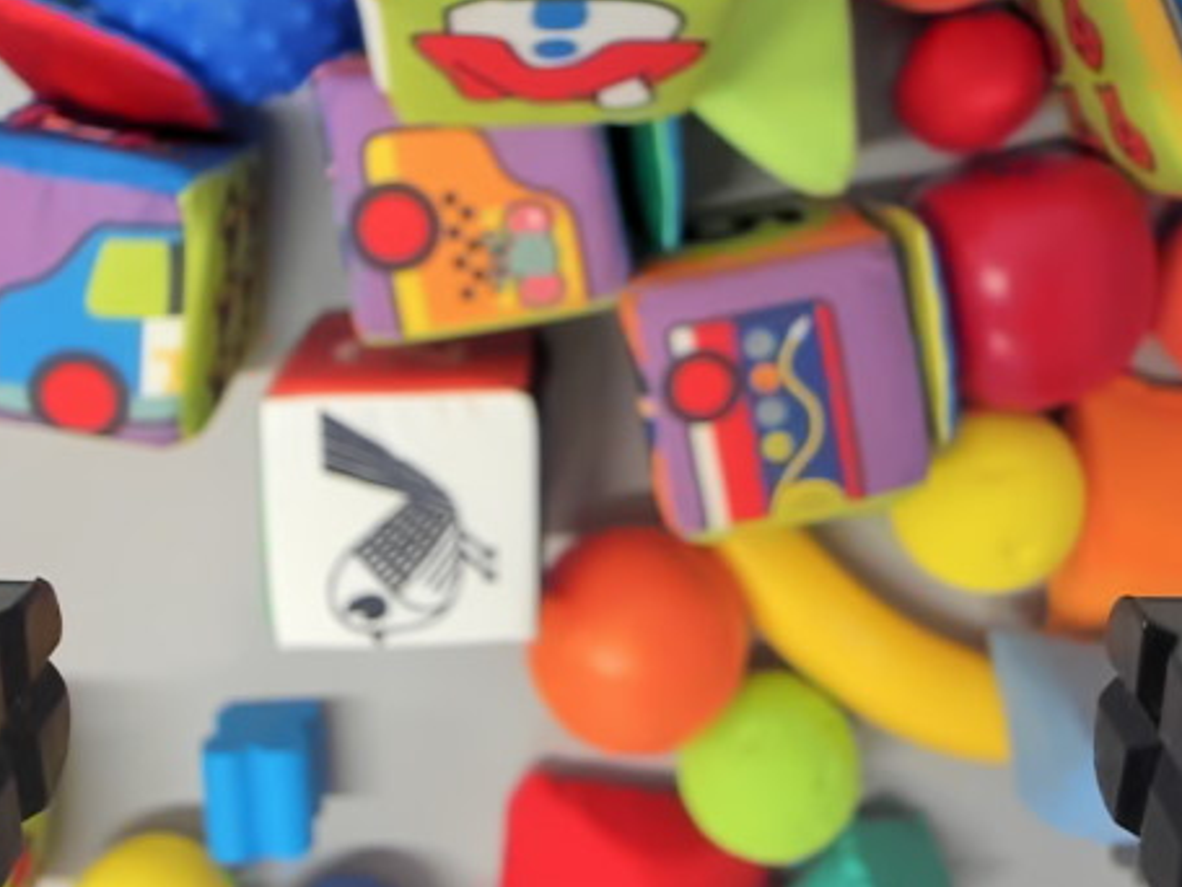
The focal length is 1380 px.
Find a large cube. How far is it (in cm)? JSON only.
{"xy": [473, 232], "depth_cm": 36.2}
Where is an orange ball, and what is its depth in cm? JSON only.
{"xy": [641, 647], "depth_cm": 41.0}
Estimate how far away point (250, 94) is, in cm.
37.7
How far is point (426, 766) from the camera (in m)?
0.488
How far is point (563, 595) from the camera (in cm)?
42.0
